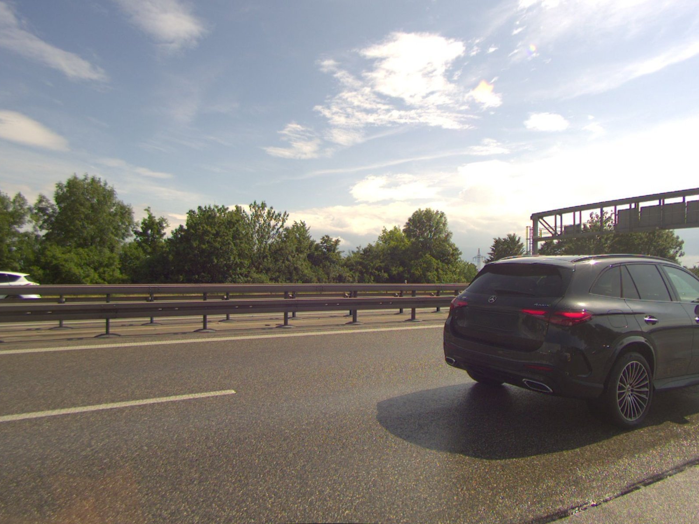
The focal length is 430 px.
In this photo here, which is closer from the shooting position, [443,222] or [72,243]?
[72,243]

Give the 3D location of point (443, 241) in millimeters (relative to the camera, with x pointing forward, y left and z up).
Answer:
(46895, -10087, 2123)

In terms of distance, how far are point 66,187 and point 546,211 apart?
45392 millimetres

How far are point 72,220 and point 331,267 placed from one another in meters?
21.6

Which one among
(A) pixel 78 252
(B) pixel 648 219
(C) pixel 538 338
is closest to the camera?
(C) pixel 538 338

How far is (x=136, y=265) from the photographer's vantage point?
107 ft

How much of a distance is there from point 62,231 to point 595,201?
4797 cm

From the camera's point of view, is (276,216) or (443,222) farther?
(443,222)

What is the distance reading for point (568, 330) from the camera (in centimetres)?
383

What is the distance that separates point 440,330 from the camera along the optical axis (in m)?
4.56

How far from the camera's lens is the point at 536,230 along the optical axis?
46432mm

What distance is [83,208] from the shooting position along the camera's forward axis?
32.6 meters

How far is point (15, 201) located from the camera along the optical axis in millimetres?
28843

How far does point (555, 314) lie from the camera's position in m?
3.90

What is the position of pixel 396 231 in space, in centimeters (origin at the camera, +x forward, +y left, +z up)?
(5643, -611, 386)

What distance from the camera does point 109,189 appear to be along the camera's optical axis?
113ft

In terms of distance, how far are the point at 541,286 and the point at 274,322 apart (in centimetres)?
765

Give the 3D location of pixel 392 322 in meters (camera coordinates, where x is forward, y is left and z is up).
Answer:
(11.13, -1.12, -1.50)

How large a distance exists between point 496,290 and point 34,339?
8.04m

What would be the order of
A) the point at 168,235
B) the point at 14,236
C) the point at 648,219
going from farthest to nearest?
1. the point at 648,219
2. the point at 168,235
3. the point at 14,236

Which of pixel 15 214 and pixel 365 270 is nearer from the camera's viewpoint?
pixel 15 214

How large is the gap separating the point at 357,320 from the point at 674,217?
37.2 meters

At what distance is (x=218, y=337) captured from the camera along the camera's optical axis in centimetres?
815
